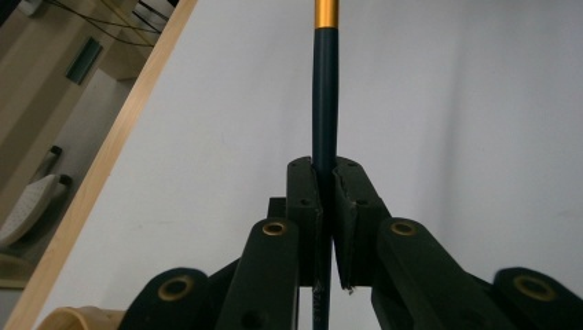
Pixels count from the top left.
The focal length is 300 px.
**Estimate the camera's range to point 153,35.**
154 cm

**At what distance from the camera does the dark handle at 326,83 appear?**
8 cm

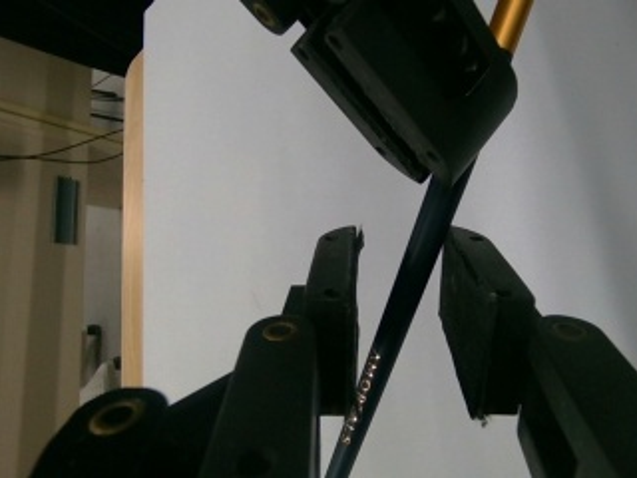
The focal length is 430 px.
**Estimate the camera's range to point 590,114.**
16 cm

**At what distance from the camera does point 98,216 appear?**
213 cm

